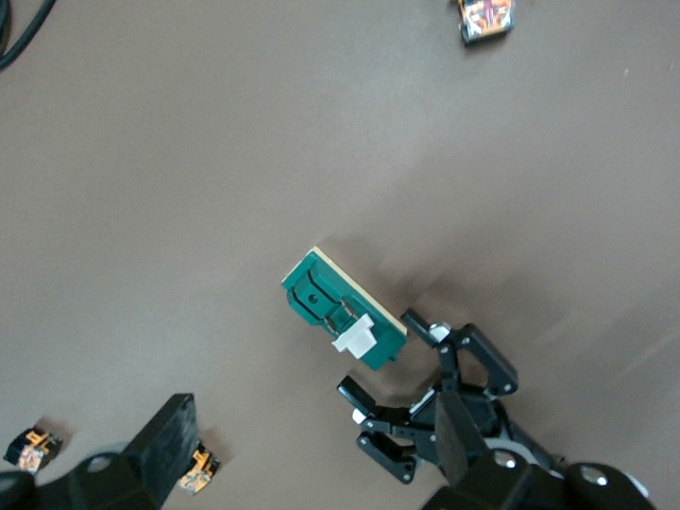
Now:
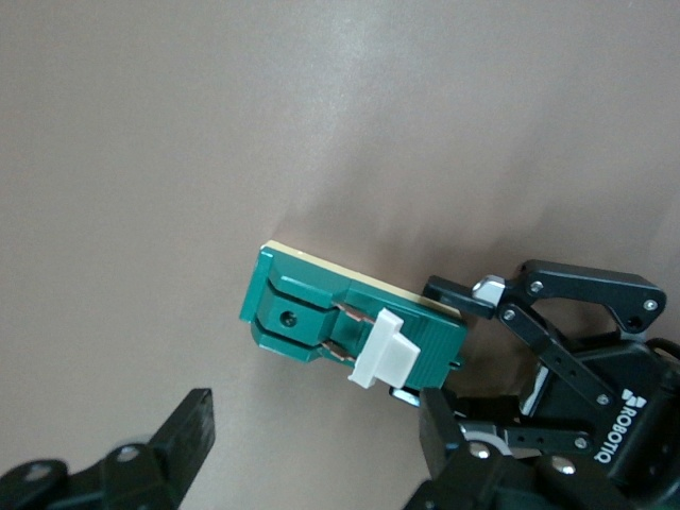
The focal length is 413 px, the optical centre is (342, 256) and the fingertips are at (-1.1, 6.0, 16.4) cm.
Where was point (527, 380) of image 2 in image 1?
[422, 392]
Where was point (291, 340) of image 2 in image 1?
[309, 310]
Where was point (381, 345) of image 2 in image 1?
[357, 333]
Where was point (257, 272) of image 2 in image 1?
[302, 263]
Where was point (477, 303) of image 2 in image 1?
[429, 336]
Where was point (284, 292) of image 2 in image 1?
[316, 283]
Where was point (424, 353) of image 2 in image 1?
[378, 345]
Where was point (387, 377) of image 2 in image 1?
[353, 350]
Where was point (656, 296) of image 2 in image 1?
[513, 384]
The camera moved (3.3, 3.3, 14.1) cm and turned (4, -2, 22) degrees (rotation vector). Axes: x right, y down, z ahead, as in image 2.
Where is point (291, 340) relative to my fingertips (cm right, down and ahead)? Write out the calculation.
In image 1: (309, 310)
Lens distortion: small
With the camera's turn undone = (309, 310) rotated by (-4, 2, -22) degrees = (351, 345)
Parallax in x = 351 - 291 = 60 px
Pixels from centre = 351 - 342 = 9 px
Depth = (focal length · move right - pixels from centre · move ahead) / parallax = (413 · 3.3 - 9 · 14.1) / 60 = (1362.9 - 126.9) / 60 = 1236 / 60 = 20.6 cm
Right of the camera = (x - centre x) · depth / focal length = (291 - 342) · 20.6 / 413 = -2.5 cm
Down from the camera = (y - centre y) · depth / focal length = (340 - 256) · 20.6 / 413 = 4.2 cm
Offset = (right, down, depth) - fingertips = (-2.5, 4.2, 20.6) - (-1.1, 6.0, 16.4) = (-1.4, -1.8, 4.2) cm
Between the fingers? no
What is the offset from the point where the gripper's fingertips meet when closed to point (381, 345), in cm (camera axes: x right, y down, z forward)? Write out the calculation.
In image 1: (357, 333)
Lens distortion: small
With the camera's turn undone = (357, 333) rotated by (-4, 2, -22) degrees = (405, 349)
Parallax in x = 405 - 381 = 24 px
Pixels from centre = 405 - 342 = 63 px
Depth = (focal length · move right - pixels from centre · move ahead) / parallax = (413 · 3.3 - 63 · 14.1) / 24 = (1362.9 - 888.3) / 24 = 474.6 / 24 = 19.8 cm
Right of the camera = (x - centre x) · depth / focal length = (381 - 342) · 19.8 / 413 = 1.9 cm
Down from the camera = (y - centre y) · depth / focal length = (345 - 256) · 19.8 / 413 = 4.3 cm
Offset = (right, down, depth) - fingertips = (1.9, 4.3, 19.8) - (-1.1, 6.0, 16.4) = (3.0, -1.7, 3.4) cm
Between the fingers? no
